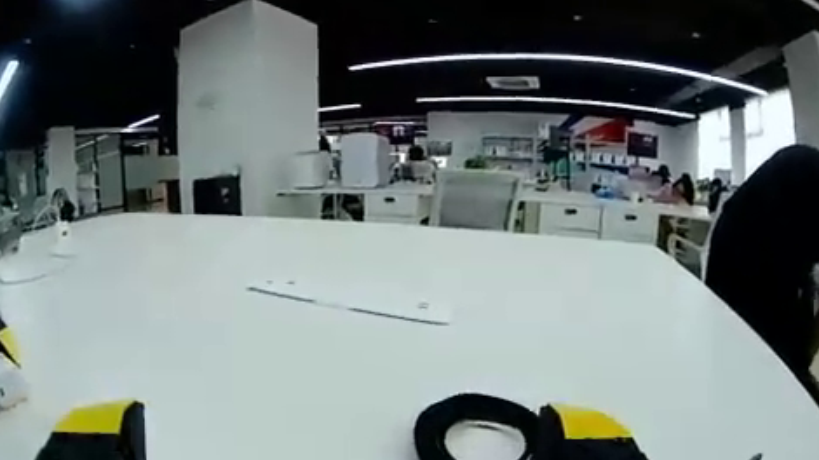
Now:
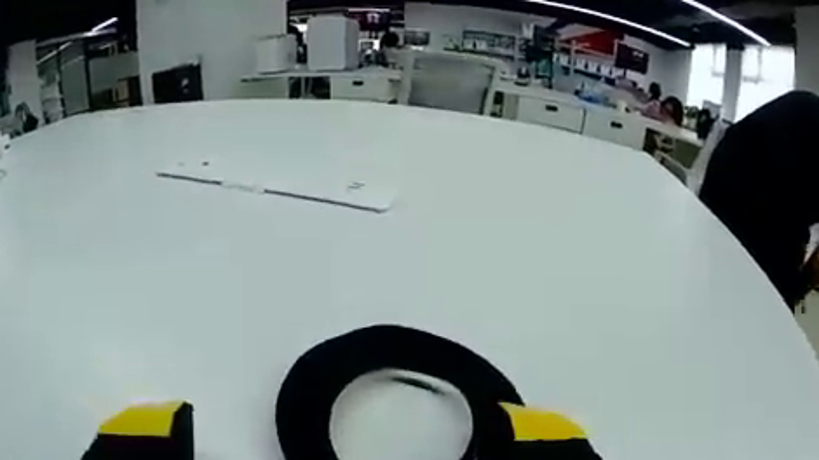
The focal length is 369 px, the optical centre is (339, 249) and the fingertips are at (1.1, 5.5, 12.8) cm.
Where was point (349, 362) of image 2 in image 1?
[449, 414]
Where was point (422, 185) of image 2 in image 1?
[470, 301]
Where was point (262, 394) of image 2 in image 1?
[394, 440]
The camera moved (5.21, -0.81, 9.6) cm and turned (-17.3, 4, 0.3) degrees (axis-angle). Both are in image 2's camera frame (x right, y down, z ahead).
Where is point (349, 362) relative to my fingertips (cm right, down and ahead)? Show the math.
In image 1: (449, 414)
Lens distortion: too large to triangulate
Depth ≈ 14.4 cm
Right of the camera ≈ 0.4 cm
Down from the camera ≈ 4.6 cm
Offset = (right, down, depth) − fingertips = (0.4, 4.6, 14.4) − (1.1, 5.5, 12.8) = (-0.7, -0.9, 1.6) cm
Between the fingers? no
